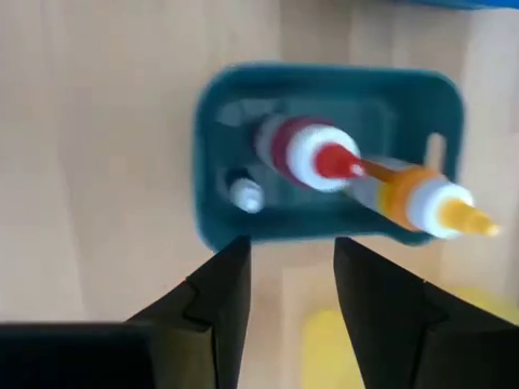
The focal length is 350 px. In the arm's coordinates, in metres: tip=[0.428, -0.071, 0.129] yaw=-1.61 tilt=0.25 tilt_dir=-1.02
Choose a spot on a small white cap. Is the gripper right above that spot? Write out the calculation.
Small white cap: pixel (244, 195)
Spot straight below the gripper: (246, 188)
Gap right in the image ≈ -0.002 m
Gap up in the image ≈ -0.003 m
Image right, in the arm's axes = (cos(yaw), sin(yaw)) = (cos(-1.61), sin(-1.61)) = (-0.039, -0.999)
Image up, in the arm's axes = (-sin(yaw), cos(yaw)) = (0.999, -0.039)
Move = gap right · image right + gap up · image up = -0.002 · (-0.039, -0.999) + (-0.003) · (0.999, -0.039) = (-0.003, 0.002) m
Target = tip + move = (0.428, -0.071) + (-0.003, 0.002) = (0.425, -0.069) m
Distance to move = √((-0.003)² + 0.002²) = 0.004 m
Lined up (within 0.02 m)? 0.004 < 0.02, so yes
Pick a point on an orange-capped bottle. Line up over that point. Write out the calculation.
Orange-capped bottle: pixel (427, 202)
Spot straight below the gripper: (246, 188)
Gap right in the image ≈ 0.079 m
Gap up in the image ≈ 0.000 m
Image right, in the arm's axes = (cos(yaw), sin(yaw)) = (cos(-1.61), sin(-1.61)) = (-0.039, -0.999)
Image up, in the arm's axes = (-sin(yaw), cos(yaw)) = (0.999, -0.039)
Move = gap right · image right + gap up · image up = 0.079 · (-0.039, -0.999) + 0.000 · (0.999, -0.039) = (-0.003, -0.079) m
Target = tip + move = (0.428, -0.071) + (-0.003, -0.079) = (0.425, -0.150) m
Distance to move = √((-0.003)² + (-0.079)²) = 0.079 m
Lined up to begin with (within 0.02 m)? 0.079 ≥ 0.02, so no
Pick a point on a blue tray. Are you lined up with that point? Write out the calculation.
Blue tray: pixel (213, 162)
Spot straight below the gripper: (246, 188)
Gap right in the image ≈ -0.016 m
Gap up in the image ≈ 0.010 m
Image right, in the arm's axes = (cos(yaw), sin(yaw)) = (cos(-1.61), sin(-1.61)) = (-0.039, -0.999)
Image up, in the arm's axes = (-sin(yaw), cos(yaw)) = (0.999, -0.039)
Move = gap right · image right + gap up · image up = -0.016 · (-0.039, -0.999) + 0.010 · (0.999, -0.039) = (0.011, 0.016) m
Target = tip + move = (0.428, -0.071) + (0.011, 0.016) = (0.439, -0.055) m
Distance to move = √(0.011² + 0.016²) = 0.019 m
Lined up (within 0.02 m)? 0.019 < 0.02, so yes
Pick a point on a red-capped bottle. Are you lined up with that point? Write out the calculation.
Red-capped bottle: pixel (310, 155)
Spot straight below the gripper: (246, 188)
Gap right in the image ≈ 0.018 m
Gap up in the image ≈ 0.026 m
Image right, in the arm's axes = (cos(yaw), sin(yaw)) = (cos(-1.61), sin(-1.61)) = (-0.039, -0.999)
Image up, in the arm's axes = (-sin(yaw), cos(yaw)) = (0.999, -0.039)
Move = gap right · image right + gap up · image up = 0.018 · (-0.039, -0.999) + 0.026 · (0.999, -0.039) = (0.025, -0.019) m
Target = tip + move = (0.428, -0.071) + (0.025, -0.019) = (0.453, -0.090) m
Distance to move = √(0.025² + (-0.019)²) = 0.031 m
Lined up (within 0.02 m)? 0.031 ≥ 0.02, so no
